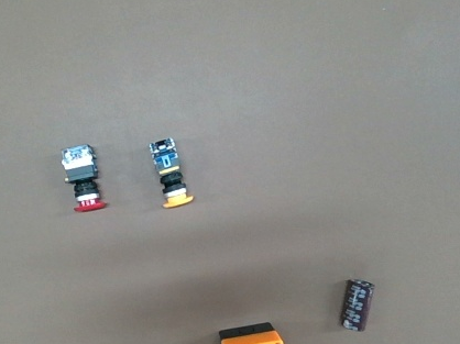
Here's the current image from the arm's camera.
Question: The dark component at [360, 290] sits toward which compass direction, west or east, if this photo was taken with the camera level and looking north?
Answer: east

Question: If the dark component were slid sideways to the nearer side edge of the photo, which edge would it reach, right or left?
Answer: right

